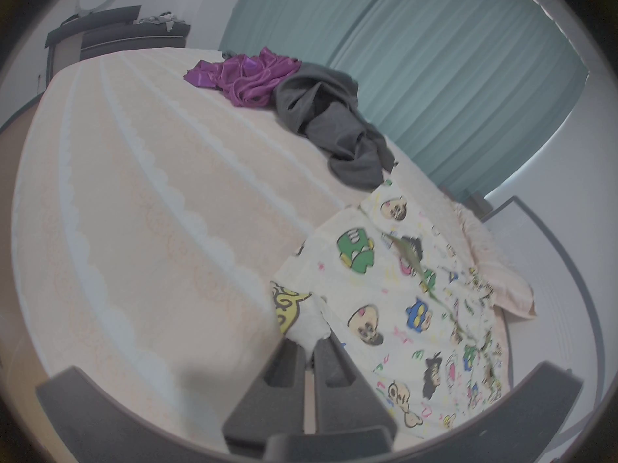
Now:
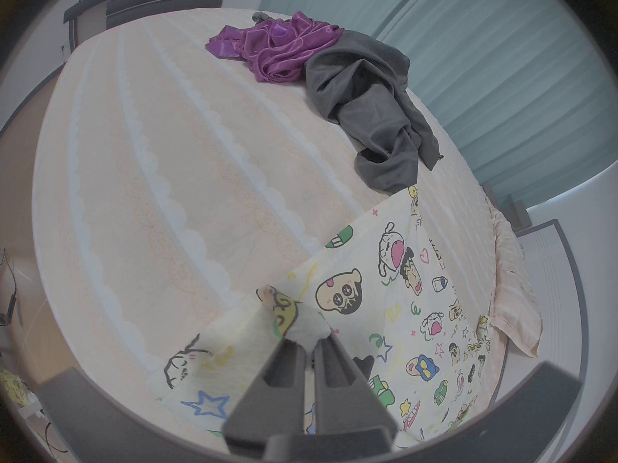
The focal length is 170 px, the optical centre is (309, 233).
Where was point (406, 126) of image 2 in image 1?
[363, 133]
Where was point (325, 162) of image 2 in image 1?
[301, 164]
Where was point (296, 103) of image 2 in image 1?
[269, 122]
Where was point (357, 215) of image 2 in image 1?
[337, 204]
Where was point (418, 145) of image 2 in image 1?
[376, 150]
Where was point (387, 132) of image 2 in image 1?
[348, 138]
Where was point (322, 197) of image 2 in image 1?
[305, 189]
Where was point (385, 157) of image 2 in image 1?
[351, 158]
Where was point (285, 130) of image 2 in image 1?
[264, 140]
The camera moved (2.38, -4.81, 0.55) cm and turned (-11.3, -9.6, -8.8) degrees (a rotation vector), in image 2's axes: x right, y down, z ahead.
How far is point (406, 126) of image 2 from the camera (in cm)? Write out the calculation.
In image 1: (363, 133)
Lens distortion: too large to triangulate
Depth by eye ≈ 21.0 cm
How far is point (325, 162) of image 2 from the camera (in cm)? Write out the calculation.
In image 1: (301, 164)
Lens distortion: small
Corrected for the turn = (301, 164) rotated by (11.3, 9.6, 8.8) degrees = (345, 122)
Disparity in y = 122 - 162 = -40 px
Pixels from centre = 122 - 233 = -111 px
Depth = (focal length · move down - pixels from centre · move ahead) / disparity = (170 · (-4.81) - (-111) · 0.55) / (-40) = (-817.7 - (-61.05)) / (-40) = -756.65 / (-40) = 18.9 cm
